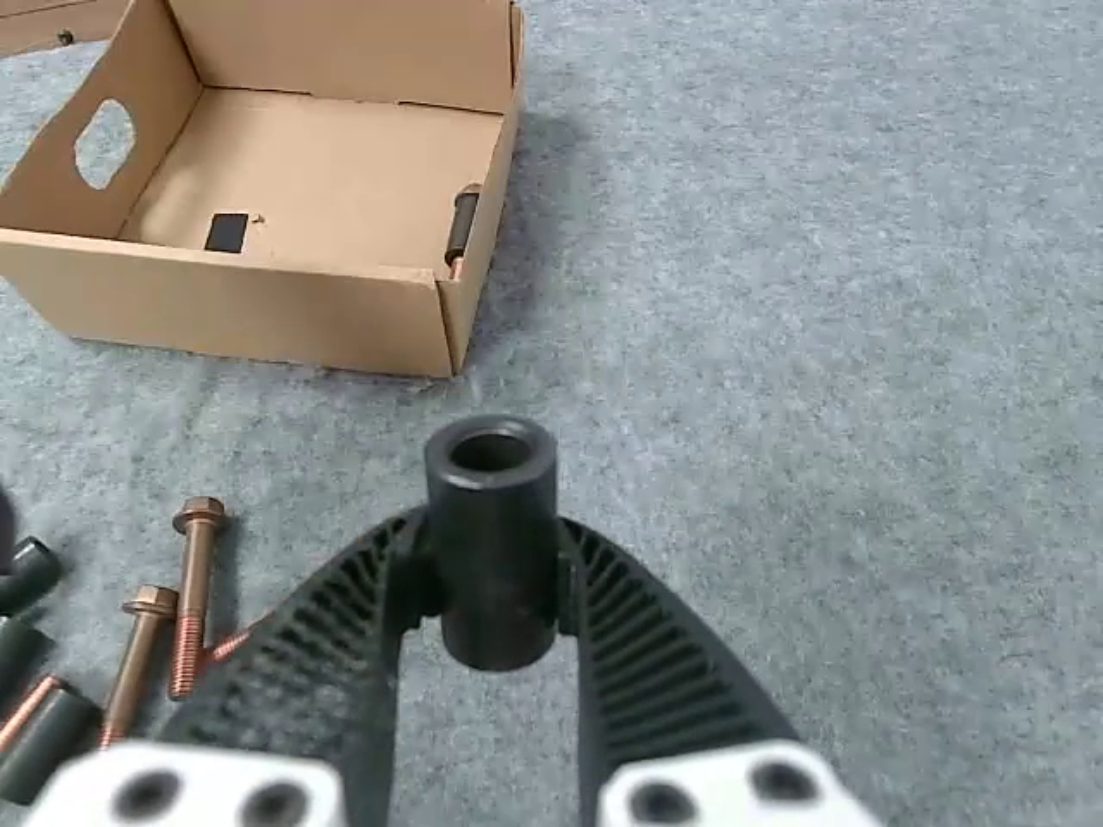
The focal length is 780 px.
I want to know how far the box is from the camera. Use centimeters. Digits only. 31.5
How broad is the dark sleeve? Use centimeters. Digits only. 2.0
Tell me the distance from the viewpoint to the dark sleeve. Use centimeters. Digits only. 11.3
Estimate the physical length of the dark sleeve from the picture. Use centimeters. Digits only. 4.3
